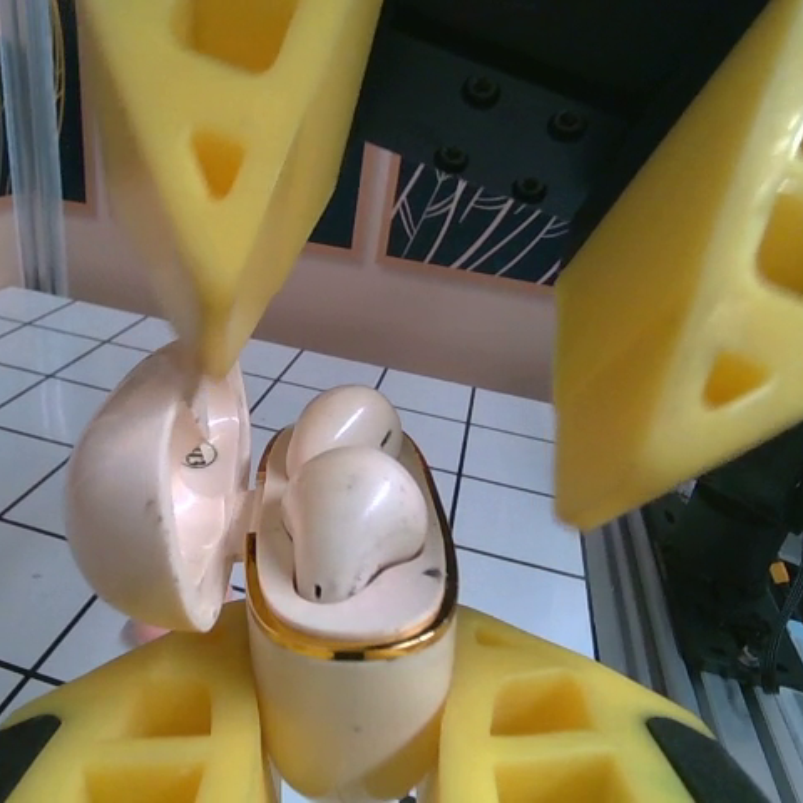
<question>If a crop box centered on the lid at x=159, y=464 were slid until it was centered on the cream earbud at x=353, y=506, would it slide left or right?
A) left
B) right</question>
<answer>B</answer>
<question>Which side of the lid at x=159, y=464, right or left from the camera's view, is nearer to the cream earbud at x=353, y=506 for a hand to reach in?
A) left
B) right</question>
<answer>B</answer>
